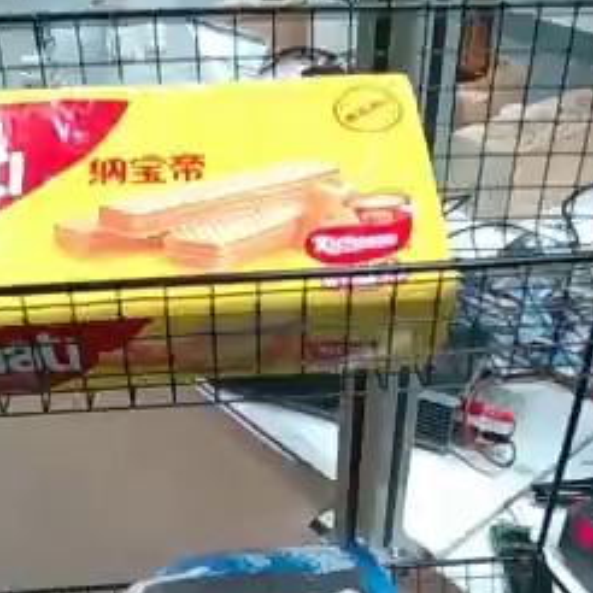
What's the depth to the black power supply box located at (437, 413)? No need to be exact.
78 cm.
